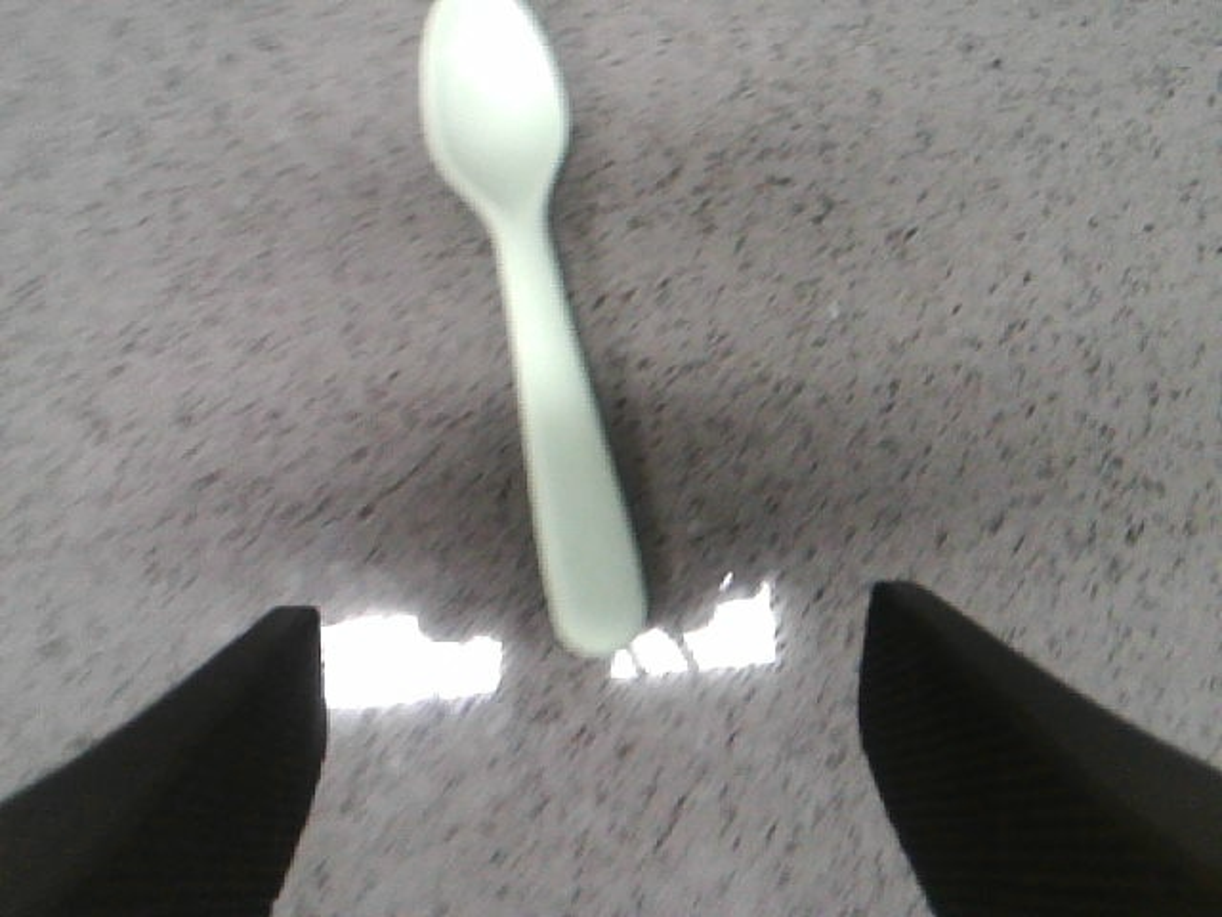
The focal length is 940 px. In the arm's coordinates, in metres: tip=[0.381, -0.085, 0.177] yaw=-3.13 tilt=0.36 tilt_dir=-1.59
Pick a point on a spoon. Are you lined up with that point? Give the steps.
Spoon: at (493, 106)
Going straight down, the gripper lands at: (577, 540)
Gap right in the picture ≈ -0.021 m
Gap up in the picture ≈ 0.101 m
Picture right, in the arm's axes = (cos(yaw), sin(yaw)) = (cos(-3.13), sin(-3.13)) = (-1.000, -0.012)
Picture up, in the arm's axes = (-sin(yaw), cos(yaw)) = (0.012, -1.000)
Move = gap right × picture right + gap up × picture up = -0.021 × (-1.000, -0.012) + 0.101 × (0.012, -1.000) = (0.022, -0.101) m
New position = tip + move = (0.381, -0.085) + (0.022, -0.101) = (0.403, -0.186) m
Length of the move = √(0.022² + (-0.101)²) = 0.103 m
Lined up (within 0.02 m)? 0.103 ≥ 0.02, so no
